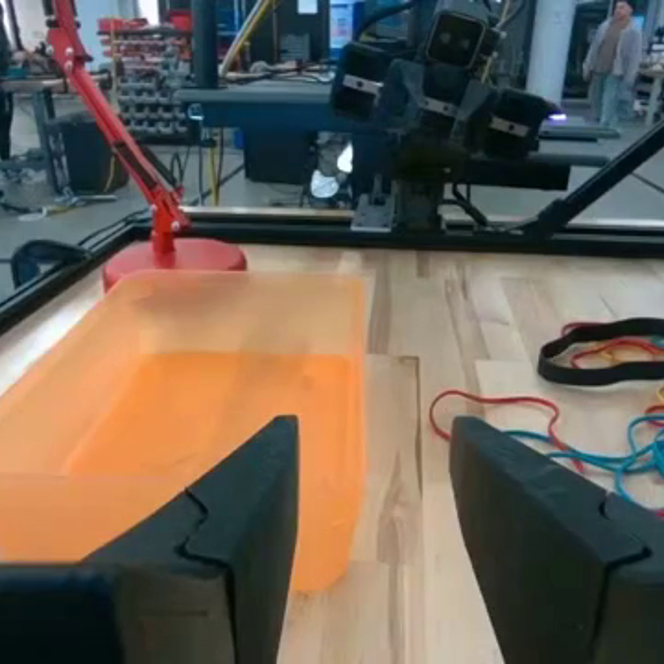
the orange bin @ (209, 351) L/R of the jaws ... left
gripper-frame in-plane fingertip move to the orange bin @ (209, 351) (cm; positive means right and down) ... -8.2, 8.1
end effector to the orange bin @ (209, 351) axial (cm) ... 25.4
